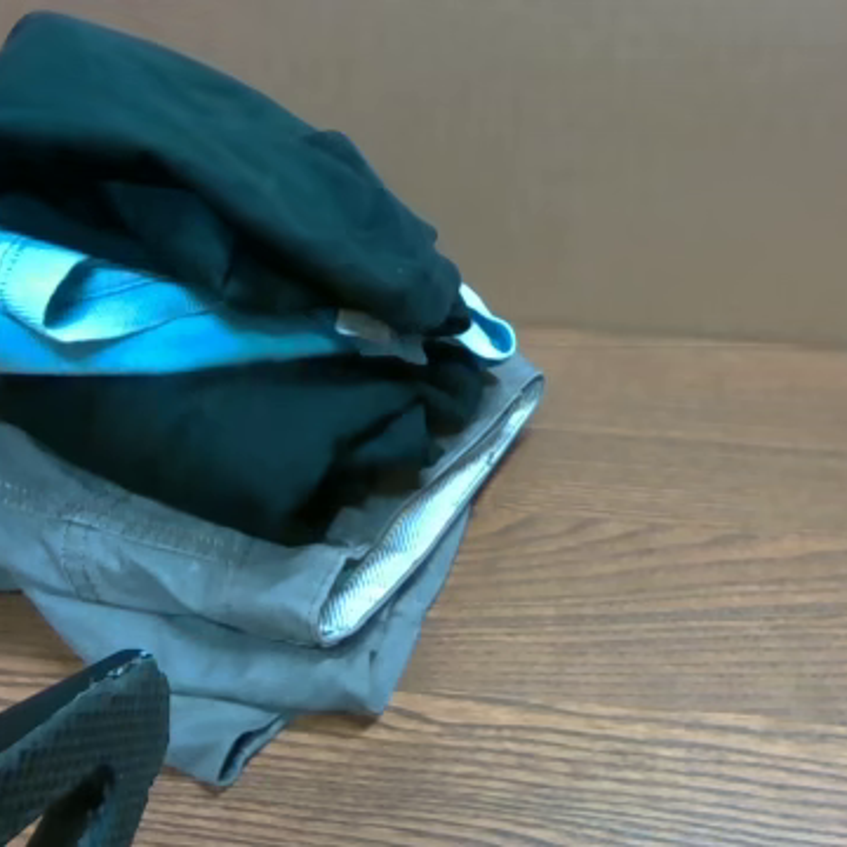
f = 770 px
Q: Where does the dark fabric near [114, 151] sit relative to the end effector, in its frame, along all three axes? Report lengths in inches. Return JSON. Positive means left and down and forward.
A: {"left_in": 5.0, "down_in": -1.8, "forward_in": 6.6}
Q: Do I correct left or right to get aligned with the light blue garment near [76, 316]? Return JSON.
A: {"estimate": "left"}
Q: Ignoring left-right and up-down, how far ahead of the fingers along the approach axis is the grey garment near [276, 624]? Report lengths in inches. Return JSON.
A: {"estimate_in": 5.5}
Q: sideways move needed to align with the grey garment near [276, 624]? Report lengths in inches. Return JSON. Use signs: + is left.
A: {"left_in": 3.6}
